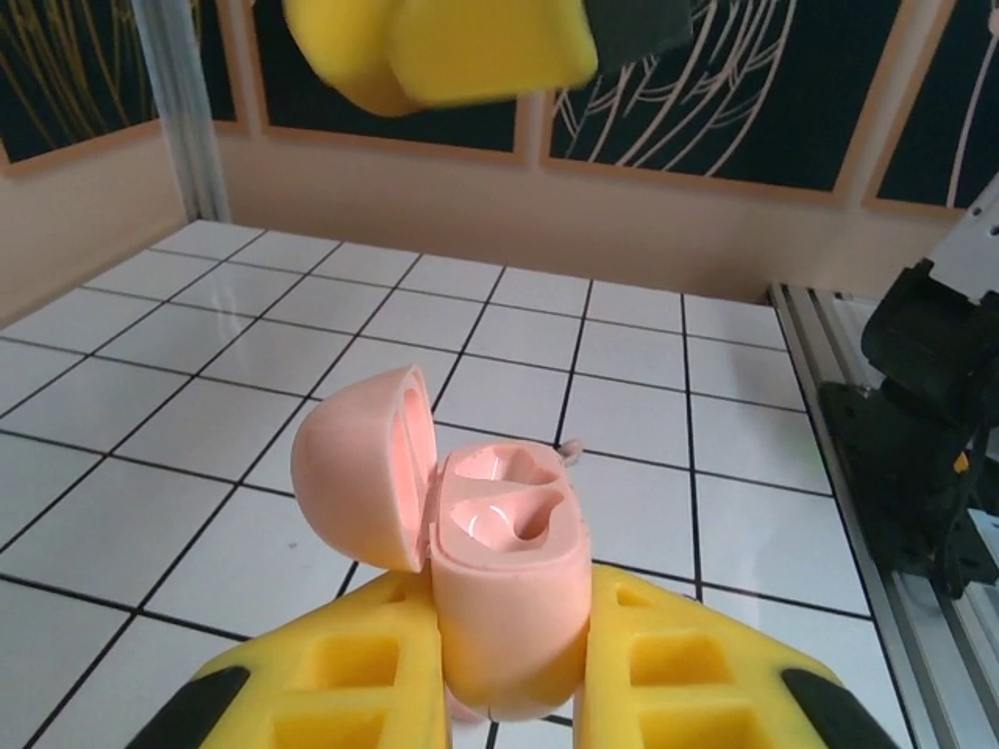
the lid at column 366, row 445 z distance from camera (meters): 0.073
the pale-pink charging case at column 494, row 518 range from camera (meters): 0.080
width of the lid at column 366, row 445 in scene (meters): 0.020
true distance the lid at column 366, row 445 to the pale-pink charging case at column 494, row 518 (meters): 0.020
